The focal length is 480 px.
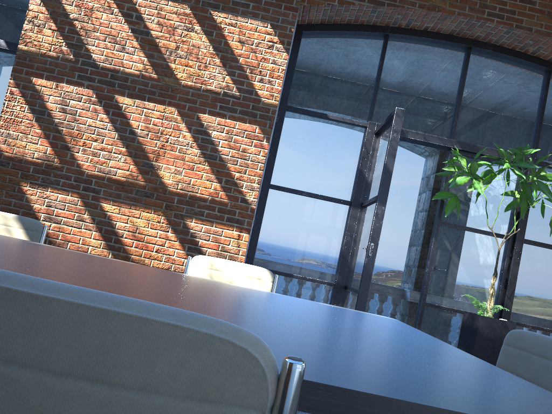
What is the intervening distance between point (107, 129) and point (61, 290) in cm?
420

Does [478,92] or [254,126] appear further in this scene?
[478,92]

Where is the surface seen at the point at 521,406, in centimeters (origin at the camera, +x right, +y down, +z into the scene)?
(48, 35, 93)

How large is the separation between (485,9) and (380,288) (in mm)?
4744

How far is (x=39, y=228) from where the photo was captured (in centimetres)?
287

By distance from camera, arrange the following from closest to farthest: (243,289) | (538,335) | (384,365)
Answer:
(384,365), (538,335), (243,289)

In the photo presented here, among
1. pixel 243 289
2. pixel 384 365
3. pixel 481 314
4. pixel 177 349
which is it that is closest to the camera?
pixel 177 349

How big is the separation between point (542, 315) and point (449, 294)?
964mm

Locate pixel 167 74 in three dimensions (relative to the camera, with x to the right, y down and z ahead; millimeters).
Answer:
(-995, -1386, 4374)

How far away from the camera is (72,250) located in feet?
8.16

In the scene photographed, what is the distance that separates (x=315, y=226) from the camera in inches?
189

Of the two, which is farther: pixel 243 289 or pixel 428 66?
pixel 428 66

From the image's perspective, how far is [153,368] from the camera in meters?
0.44

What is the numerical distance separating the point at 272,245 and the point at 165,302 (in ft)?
11.4

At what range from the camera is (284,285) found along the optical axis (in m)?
4.76

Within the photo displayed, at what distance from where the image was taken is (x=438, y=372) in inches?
44.1

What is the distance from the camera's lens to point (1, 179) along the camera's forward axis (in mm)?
4268

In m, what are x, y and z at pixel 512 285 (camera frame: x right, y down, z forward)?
(2.35, 0.60, 4.75)

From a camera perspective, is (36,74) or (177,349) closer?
(177,349)

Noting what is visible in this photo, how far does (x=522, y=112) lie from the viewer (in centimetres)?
494

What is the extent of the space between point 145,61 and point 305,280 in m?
2.56

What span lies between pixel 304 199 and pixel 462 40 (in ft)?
7.53

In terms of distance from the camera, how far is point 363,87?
4.91m
